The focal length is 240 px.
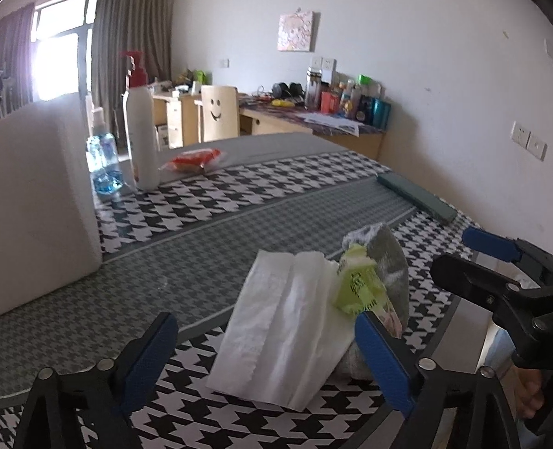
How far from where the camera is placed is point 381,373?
0.074 metres

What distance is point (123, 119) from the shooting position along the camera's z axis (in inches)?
94.73

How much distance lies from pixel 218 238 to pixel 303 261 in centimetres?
9.7

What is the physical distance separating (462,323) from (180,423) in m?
0.252

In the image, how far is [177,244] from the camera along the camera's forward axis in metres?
0.219

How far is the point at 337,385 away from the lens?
0.127m

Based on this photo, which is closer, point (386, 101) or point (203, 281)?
point (203, 281)

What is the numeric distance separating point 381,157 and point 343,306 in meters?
1.187

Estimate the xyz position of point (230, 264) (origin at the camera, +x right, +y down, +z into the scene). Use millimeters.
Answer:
(-40, 35, 207)

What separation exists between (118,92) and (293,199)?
3.550 meters

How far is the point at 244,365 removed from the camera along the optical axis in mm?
118

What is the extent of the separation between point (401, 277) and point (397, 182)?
28.3cm

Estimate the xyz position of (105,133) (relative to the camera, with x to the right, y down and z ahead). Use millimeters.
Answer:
(-231, -132, 255)

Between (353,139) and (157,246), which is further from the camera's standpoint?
(353,139)

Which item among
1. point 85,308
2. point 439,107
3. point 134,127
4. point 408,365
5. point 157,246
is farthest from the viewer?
point 439,107

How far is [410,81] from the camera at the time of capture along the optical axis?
87.1cm

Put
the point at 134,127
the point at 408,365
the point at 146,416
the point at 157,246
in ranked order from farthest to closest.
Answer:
the point at 134,127 > the point at 157,246 > the point at 146,416 > the point at 408,365

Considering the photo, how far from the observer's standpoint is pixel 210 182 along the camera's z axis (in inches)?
13.07

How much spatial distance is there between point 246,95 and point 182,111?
1.787 feet

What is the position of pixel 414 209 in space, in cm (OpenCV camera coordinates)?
(22.5, -2.8, 34.8)

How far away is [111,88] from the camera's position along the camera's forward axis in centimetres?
234.4

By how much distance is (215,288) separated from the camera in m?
0.183

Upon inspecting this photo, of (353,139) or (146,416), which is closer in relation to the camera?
(146,416)
